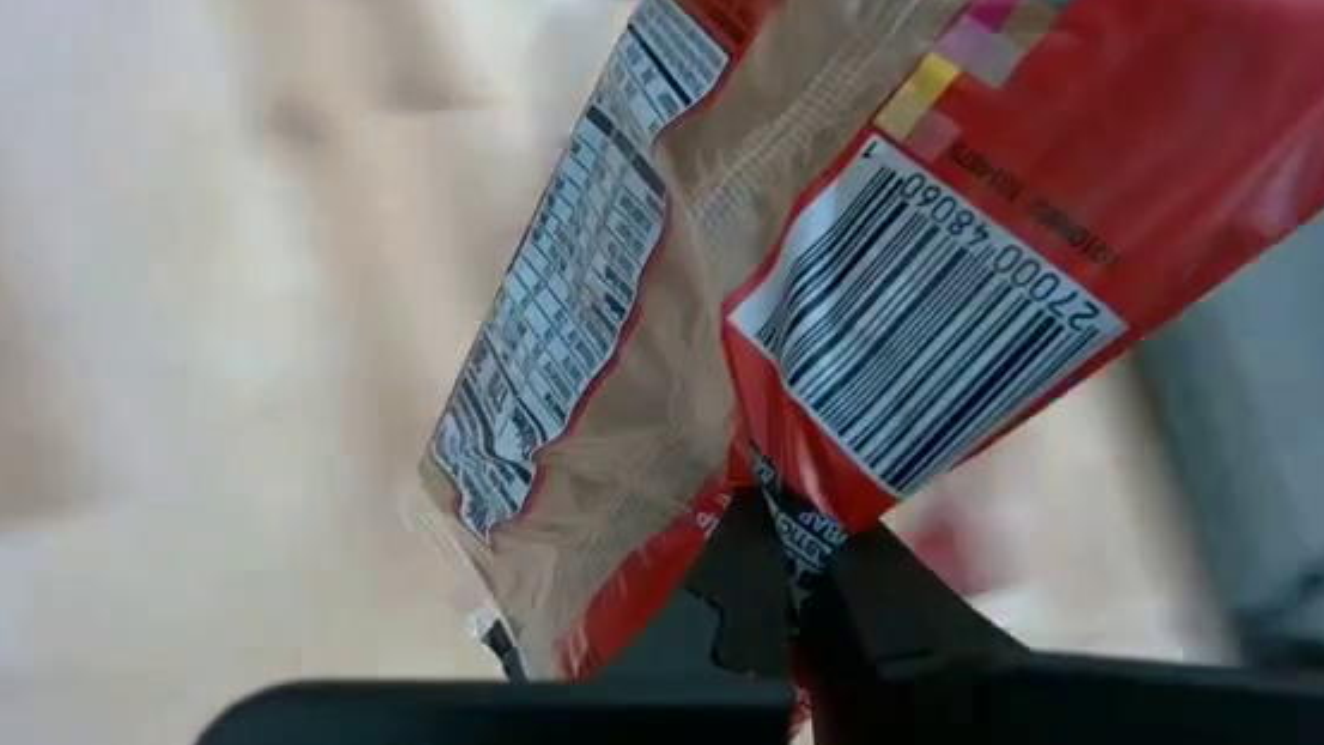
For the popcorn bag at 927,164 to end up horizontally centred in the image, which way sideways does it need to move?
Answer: Left.
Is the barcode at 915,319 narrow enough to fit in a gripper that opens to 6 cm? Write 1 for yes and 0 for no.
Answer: 1
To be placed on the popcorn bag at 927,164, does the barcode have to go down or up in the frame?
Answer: Up.
